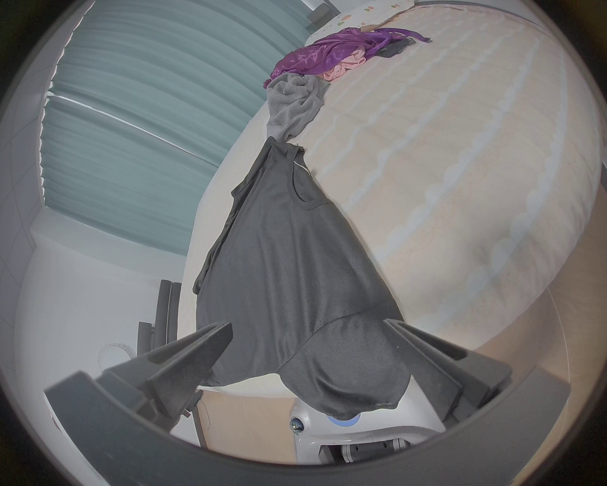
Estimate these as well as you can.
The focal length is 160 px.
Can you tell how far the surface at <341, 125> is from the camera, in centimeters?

24

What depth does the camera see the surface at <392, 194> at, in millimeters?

157

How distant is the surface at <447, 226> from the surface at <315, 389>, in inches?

8

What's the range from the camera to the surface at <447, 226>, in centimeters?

11

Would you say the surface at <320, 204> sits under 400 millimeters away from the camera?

Yep.

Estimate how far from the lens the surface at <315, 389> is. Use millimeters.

141

